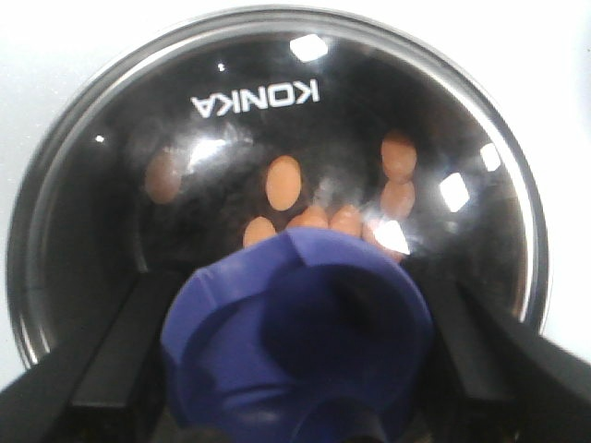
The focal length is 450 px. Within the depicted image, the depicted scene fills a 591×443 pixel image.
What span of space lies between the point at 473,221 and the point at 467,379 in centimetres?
8.4

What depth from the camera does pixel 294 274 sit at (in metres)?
0.087

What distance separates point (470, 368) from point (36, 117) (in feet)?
0.749

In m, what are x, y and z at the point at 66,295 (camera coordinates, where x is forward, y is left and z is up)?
(0.150, 0.075, -0.031)

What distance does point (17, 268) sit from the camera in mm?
148

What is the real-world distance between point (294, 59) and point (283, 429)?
9.8 cm

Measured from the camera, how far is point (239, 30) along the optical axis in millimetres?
132

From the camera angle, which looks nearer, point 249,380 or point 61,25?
point 249,380

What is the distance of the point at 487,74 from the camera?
0.768ft

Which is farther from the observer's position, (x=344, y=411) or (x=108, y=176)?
(x=108, y=176)

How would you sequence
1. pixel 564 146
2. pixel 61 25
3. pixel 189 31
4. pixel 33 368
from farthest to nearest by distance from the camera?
1. pixel 564 146
2. pixel 61 25
3. pixel 189 31
4. pixel 33 368

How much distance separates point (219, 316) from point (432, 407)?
4.4 cm

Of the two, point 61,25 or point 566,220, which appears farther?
point 566,220

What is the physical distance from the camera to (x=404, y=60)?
0.135 metres

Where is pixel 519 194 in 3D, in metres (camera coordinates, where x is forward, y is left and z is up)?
(0.158, -0.077, 0.002)

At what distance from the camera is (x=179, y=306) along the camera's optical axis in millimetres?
85

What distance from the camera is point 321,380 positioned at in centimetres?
9.1

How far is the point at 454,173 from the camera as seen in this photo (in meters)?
0.152

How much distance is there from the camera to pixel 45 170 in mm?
142

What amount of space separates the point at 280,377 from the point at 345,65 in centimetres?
9.0

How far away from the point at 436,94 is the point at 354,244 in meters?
0.075

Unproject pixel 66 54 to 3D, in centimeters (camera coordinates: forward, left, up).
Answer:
(22.3, 11.2, 7.1)

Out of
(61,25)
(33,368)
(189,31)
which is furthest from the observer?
(61,25)
